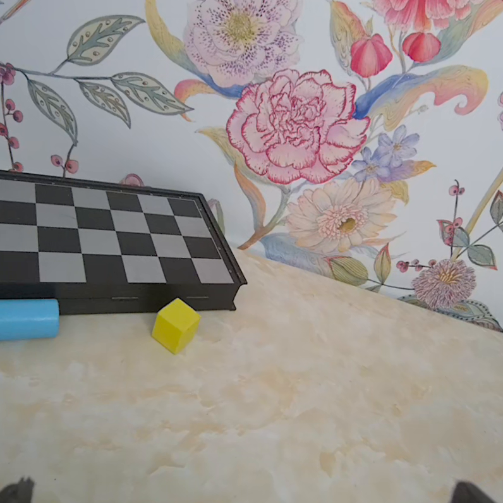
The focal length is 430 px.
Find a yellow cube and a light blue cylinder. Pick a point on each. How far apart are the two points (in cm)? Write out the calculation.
Yellow cube: at (177, 320), depth ~ 37.3 cm
Light blue cylinder: at (4, 320), depth ~ 31.9 cm
Gap in the image plane ~ 12.2 cm
Depth gap = 37.3 - 31.9 = 5.4 cm
Total distance = sqrt(gap in the image plane**2 + depth gap**2) = sqrt(12.2**2 + 5.4**2) = 13.3 cm
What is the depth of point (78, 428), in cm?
30.2
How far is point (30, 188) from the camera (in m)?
0.425
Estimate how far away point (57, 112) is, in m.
0.482
